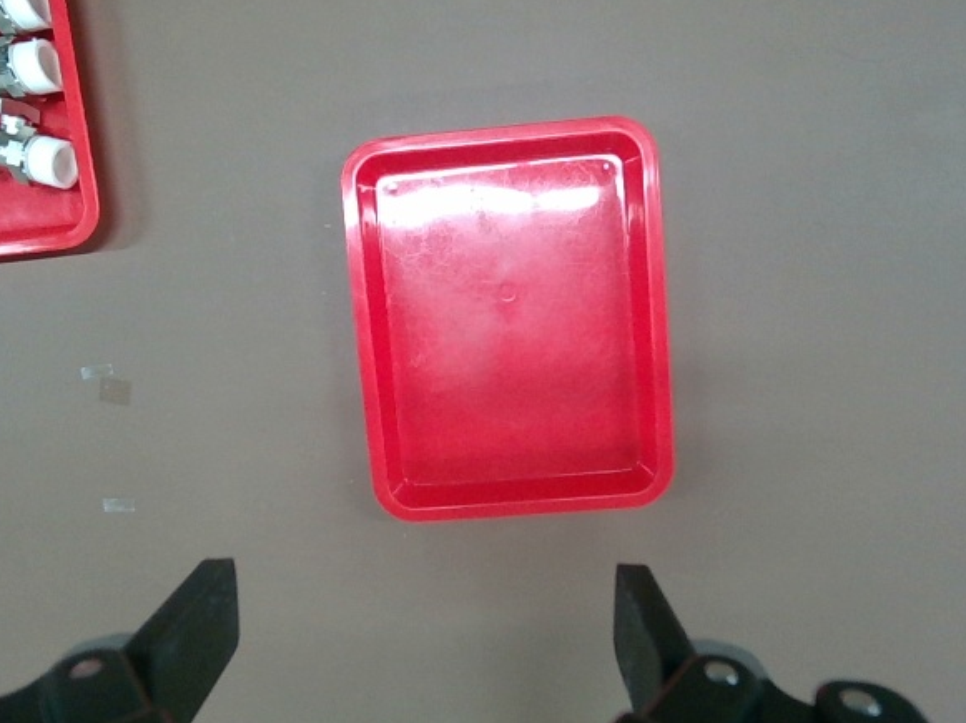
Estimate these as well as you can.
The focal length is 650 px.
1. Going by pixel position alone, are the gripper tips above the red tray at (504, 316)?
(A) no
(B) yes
A
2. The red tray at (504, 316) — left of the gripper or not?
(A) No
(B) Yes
A
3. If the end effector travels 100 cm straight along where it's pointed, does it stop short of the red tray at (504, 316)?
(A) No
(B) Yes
A
